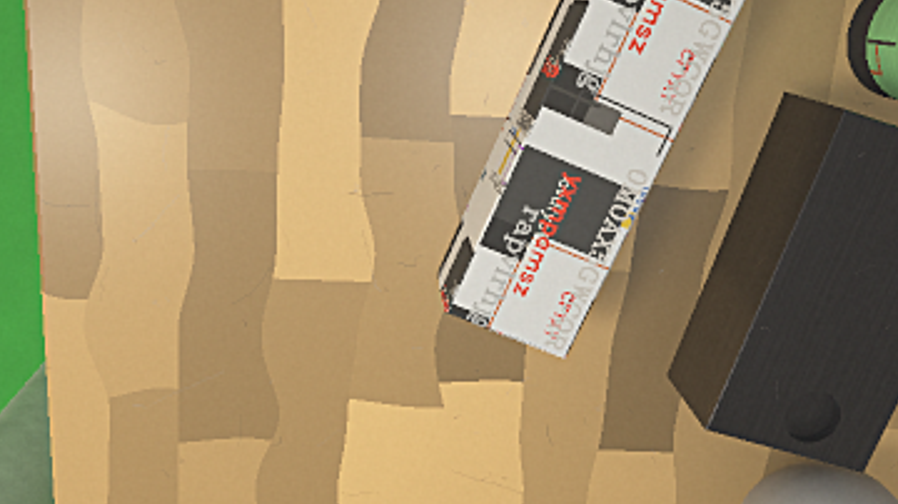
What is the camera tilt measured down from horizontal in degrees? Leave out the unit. 73
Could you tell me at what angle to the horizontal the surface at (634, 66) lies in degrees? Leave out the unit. 0
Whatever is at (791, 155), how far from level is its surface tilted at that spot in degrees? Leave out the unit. 90
